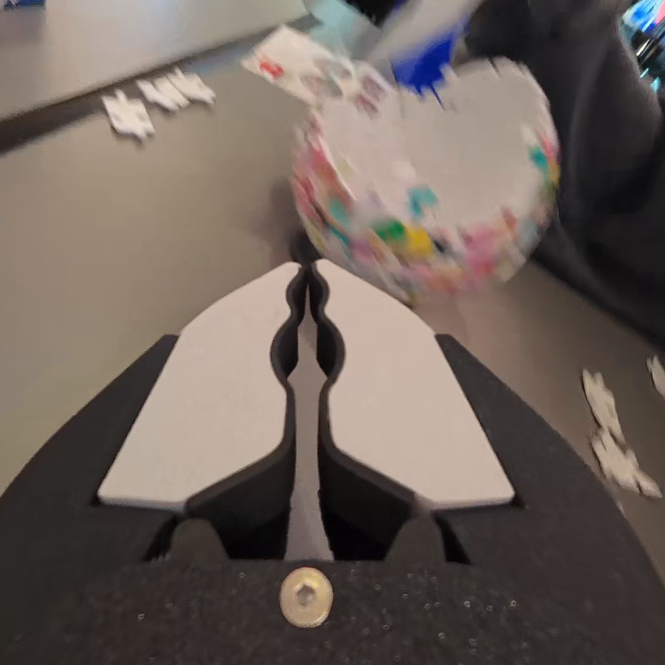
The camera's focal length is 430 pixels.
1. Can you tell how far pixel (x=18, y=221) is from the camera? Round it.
19 cm
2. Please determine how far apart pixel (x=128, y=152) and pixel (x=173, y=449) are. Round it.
23 cm
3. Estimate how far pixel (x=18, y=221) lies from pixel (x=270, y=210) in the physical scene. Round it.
14 cm
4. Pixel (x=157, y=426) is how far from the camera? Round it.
7 cm
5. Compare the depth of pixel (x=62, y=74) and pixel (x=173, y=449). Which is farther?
pixel (x=62, y=74)
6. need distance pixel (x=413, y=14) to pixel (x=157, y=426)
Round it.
21 cm
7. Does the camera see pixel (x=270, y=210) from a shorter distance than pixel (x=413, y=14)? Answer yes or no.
no
